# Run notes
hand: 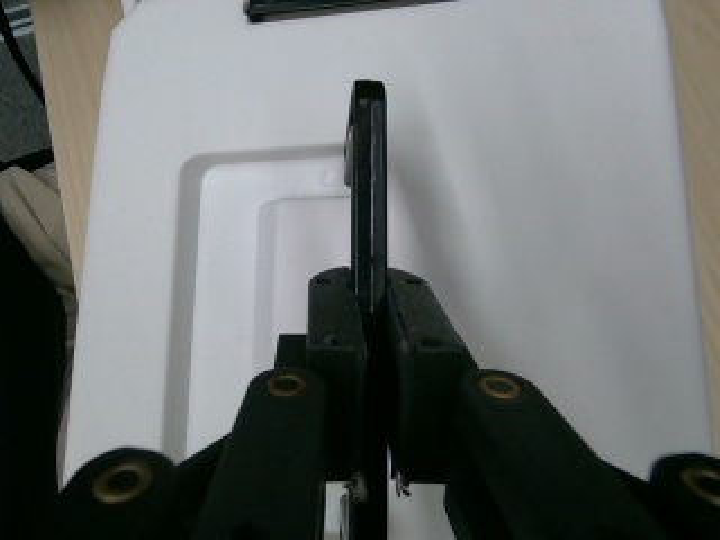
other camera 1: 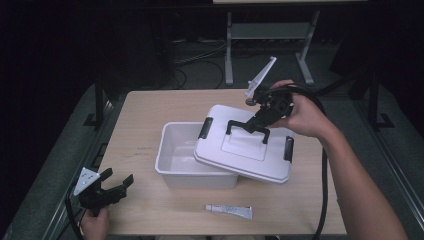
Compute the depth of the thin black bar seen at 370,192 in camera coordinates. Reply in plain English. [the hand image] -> Relative to the camera, the thin black bar seen at 370,192 sits at a depth of 9.0 centimetres.
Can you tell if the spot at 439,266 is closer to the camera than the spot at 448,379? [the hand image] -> Nope
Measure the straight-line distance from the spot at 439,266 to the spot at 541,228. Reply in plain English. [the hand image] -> The direct distance between the spot at 439,266 and the spot at 541,228 works out to 2.3 centimetres.
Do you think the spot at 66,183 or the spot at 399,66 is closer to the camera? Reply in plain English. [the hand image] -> Depth-wise, of the spot at 66,183 and the spot at 399,66, the nearer is the spot at 399,66.
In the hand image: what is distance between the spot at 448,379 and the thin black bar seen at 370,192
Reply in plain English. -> The direct distance between the spot at 448,379 and the thin black bar seen at 370,192 works out to 3.6 centimetres.
